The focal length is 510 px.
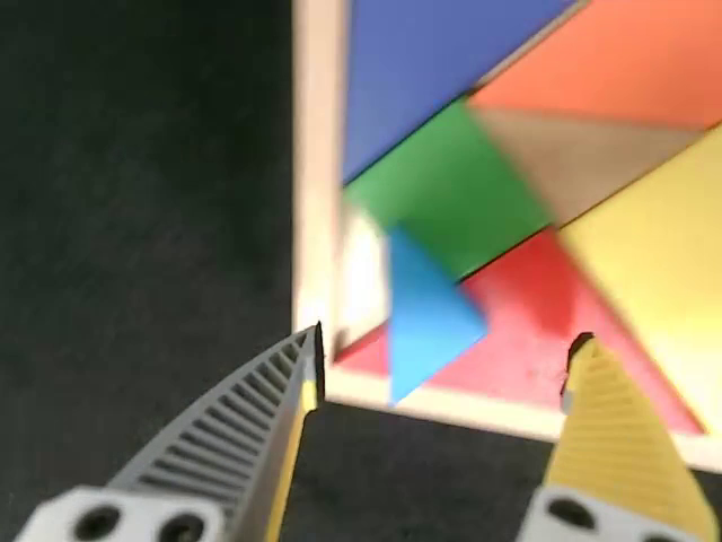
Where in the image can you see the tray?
[316,169]

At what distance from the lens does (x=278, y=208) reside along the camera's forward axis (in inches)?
6.15

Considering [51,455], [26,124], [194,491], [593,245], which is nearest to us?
[194,491]

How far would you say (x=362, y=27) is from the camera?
13.1 centimetres

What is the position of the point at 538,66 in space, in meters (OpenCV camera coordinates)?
(0.043, -0.049, 0.125)

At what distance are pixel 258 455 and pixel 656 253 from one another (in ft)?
0.362

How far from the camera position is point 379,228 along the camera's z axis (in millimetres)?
147

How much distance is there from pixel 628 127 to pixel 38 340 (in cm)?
20.8

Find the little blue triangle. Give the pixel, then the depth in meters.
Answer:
[429,311], 0.140 meters

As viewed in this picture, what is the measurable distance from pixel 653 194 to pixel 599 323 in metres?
0.037

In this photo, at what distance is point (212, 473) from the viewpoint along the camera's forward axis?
8.3cm

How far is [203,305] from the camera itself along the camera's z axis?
173mm

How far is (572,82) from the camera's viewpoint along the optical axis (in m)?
0.124

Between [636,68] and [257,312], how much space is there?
0.126 meters

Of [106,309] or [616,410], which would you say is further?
[106,309]

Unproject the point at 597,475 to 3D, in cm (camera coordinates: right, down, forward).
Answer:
(3.9, 3.4, 8.4)

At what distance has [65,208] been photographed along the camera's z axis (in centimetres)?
17.2

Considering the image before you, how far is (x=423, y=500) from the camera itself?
0.587 feet

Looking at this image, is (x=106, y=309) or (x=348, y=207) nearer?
(x=348, y=207)
